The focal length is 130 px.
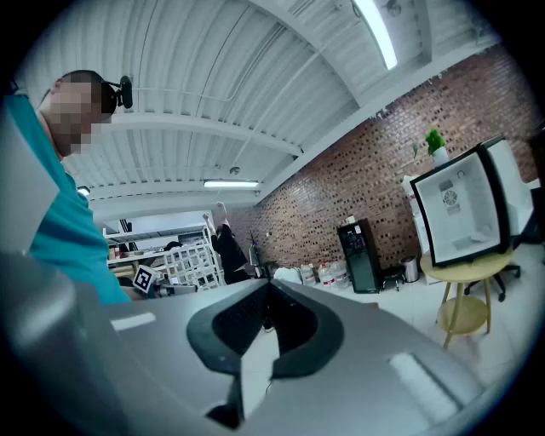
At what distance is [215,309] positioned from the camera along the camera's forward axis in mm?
56

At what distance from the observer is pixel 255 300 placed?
81 millimetres

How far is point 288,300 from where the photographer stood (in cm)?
7.5

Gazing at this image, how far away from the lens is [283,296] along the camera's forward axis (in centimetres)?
8.0

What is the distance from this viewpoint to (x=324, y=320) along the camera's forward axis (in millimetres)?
48

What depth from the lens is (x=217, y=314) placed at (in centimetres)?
5.2

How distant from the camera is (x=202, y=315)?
0.162 feet

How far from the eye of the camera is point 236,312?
0.209 ft

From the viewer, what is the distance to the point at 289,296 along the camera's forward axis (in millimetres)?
74
